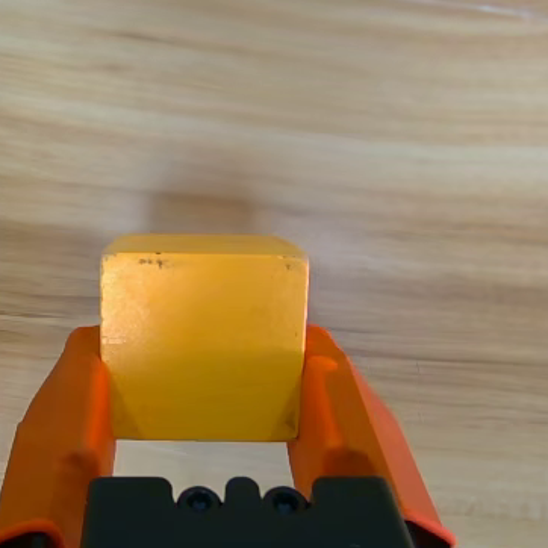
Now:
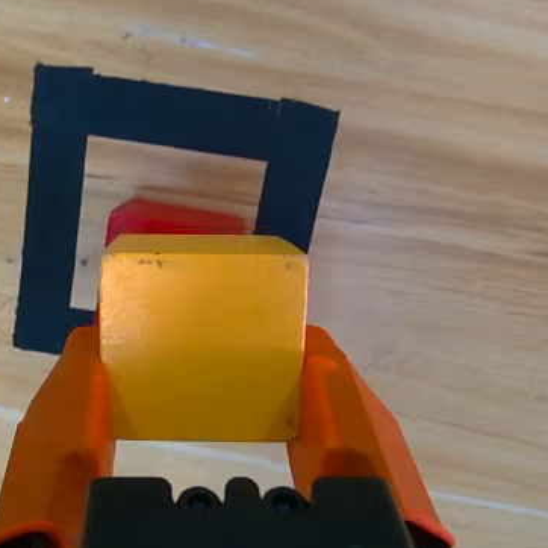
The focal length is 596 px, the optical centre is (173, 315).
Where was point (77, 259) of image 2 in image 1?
out of view
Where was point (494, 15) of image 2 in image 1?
[124, 100]
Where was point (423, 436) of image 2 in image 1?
hidden
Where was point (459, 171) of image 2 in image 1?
hidden
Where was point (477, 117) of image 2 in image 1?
[129, 203]
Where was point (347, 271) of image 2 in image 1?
[30, 367]
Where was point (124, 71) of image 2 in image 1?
out of view
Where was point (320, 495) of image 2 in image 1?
on the gripper
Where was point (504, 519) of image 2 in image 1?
out of view
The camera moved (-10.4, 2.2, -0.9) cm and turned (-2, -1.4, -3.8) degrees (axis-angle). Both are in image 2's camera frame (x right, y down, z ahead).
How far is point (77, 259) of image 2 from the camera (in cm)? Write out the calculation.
In image 1: out of view, so can't triangulate
Depth ≈ 21.7 cm
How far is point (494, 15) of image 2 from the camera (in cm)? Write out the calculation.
In image 1: (124, 100)
Lens distortion: small
Without the rotation = (124, 100) rotated by (2, 1.4, 3.8) degrees = (153, 74)
Shift in x = 153 − 494 = -341 px
Pixels from centre = 153 − 173 = -20 px
Depth = (focal length × move right − pixels from centre × move ahead) ÷ shift = (596 × (-10.4) − (-20) × (-0.9)) ÷ (-341) = (-6198.4 − 18) ÷ (-341) = -6216.4 ÷ (-341) = 18.2 cm
